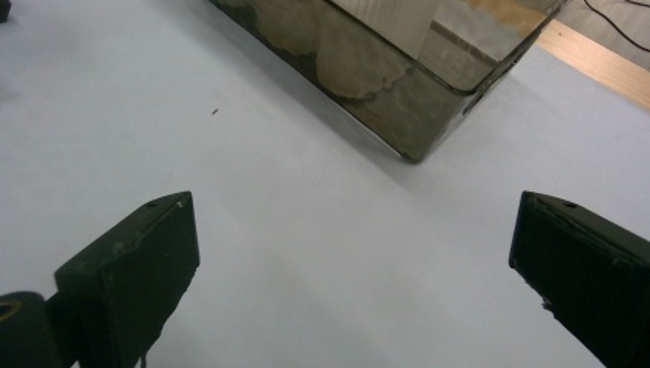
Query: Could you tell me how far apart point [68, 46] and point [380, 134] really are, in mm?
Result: 256 mm.
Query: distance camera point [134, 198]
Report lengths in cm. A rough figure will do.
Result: 21 cm.
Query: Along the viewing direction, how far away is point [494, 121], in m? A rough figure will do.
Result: 0.27 m.
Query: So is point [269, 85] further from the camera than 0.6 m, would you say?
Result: No.
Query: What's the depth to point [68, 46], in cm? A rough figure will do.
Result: 26 cm.
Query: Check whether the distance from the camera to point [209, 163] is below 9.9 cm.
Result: No.
